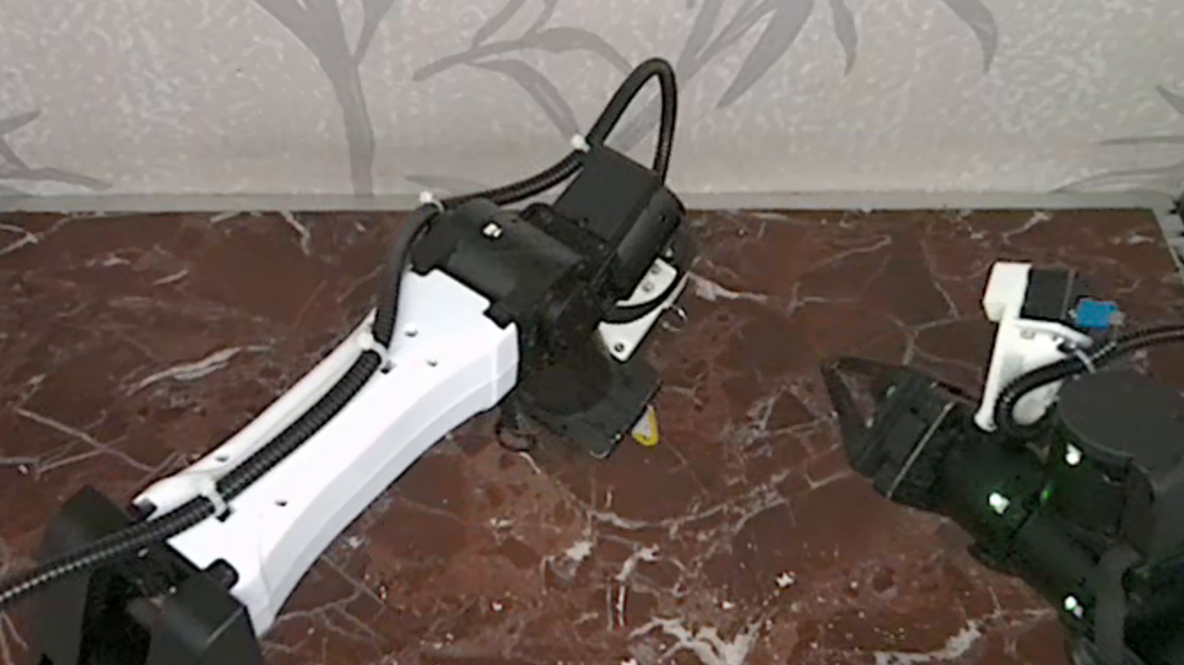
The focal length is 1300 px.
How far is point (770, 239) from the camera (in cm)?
122.0
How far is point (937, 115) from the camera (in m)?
1.212
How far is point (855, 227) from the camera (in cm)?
123.0
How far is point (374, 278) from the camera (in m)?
1.189
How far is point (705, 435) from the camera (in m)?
1.079
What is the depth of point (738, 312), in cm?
116.4
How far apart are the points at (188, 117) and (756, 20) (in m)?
0.523
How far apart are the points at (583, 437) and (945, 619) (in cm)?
38.1
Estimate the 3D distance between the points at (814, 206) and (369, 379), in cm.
78.8
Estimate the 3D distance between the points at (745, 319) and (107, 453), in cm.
55.9
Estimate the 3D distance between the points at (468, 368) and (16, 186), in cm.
82.5
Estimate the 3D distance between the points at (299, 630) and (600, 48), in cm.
56.0
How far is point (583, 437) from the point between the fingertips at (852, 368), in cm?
16.4
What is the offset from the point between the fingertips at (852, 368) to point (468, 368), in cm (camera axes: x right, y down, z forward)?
-22.0, -0.7, -18.3
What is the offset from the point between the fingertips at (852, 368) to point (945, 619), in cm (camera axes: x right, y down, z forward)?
12.2, 19.6, 20.6
